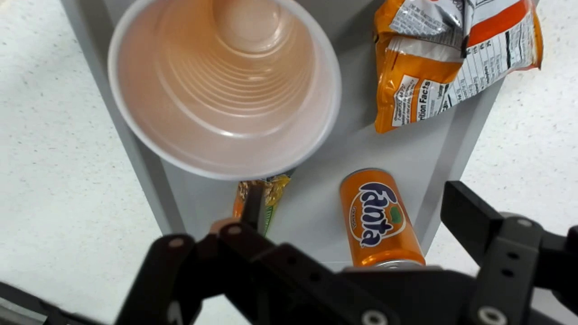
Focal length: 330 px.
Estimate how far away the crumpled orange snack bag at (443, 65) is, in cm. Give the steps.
Real size ≈ 10.8 cm
Edge pixels: (376, 66), (540, 64)
Size in the image = sqrt((540 - 376)^2 + (66 - 64)^2) = 164 px
Depth = focal length * real size / size in the image = 330 * 10.8 / 164 = 21.7 cm
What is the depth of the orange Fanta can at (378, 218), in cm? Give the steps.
Real size ≈ 5.3 cm
Edge pixels: (345, 226), (406, 213)
Size in the image = sqrt((406 - 345)^2 + (226 - 213)^2) = 62 px
Depth = focal length * real size / size in the image = 330 * 5.3 / 62 = 28.2 cm
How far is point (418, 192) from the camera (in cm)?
34.9
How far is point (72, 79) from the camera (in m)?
0.26
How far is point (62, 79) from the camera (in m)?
0.26
